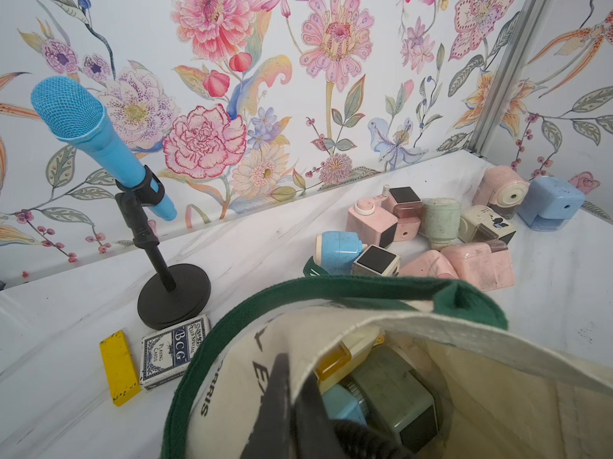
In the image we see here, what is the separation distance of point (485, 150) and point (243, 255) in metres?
0.761

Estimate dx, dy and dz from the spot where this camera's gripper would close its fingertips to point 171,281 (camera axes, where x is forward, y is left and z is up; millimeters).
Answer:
(293, 205, -26)

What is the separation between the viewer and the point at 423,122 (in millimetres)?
665

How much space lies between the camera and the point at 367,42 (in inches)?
19.29

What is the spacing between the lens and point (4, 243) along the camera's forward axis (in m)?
0.428

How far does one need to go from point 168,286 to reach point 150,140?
23.7 cm

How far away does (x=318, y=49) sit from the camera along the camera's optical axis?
461 mm

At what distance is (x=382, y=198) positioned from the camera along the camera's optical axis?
0.468m

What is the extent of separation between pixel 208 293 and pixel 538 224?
0.607 m

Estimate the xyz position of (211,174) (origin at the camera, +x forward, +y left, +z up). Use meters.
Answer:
(0.506, 0.192, 0.103)

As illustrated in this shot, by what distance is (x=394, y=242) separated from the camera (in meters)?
0.489

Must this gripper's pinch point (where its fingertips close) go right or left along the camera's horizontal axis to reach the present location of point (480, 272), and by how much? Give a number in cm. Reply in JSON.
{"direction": "right", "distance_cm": 24.9}

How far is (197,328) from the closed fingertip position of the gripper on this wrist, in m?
0.312

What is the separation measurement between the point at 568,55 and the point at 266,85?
2.124 ft

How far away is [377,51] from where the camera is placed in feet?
1.669

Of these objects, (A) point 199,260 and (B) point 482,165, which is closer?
(A) point 199,260

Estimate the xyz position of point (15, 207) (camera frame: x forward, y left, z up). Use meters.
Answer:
(0.404, 0.487, 0.035)

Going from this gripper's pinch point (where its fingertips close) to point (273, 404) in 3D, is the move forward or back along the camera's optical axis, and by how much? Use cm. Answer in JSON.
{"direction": "back", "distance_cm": 2.5}

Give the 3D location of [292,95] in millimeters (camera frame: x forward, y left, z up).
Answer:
(486, 28, 241)

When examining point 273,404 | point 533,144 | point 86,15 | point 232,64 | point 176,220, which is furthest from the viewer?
point 533,144

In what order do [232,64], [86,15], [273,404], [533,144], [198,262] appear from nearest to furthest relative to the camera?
[273,404]
[86,15]
[232,64]
[198,262]
[533,144]

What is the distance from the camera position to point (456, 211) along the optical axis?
43.4 cm

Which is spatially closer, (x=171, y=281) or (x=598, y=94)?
(x=171, y=281)

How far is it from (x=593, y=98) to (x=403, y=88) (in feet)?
1.237

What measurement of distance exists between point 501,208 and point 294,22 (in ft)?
1.606

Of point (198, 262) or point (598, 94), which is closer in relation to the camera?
point (198, 262)

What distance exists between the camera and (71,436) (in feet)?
0.940
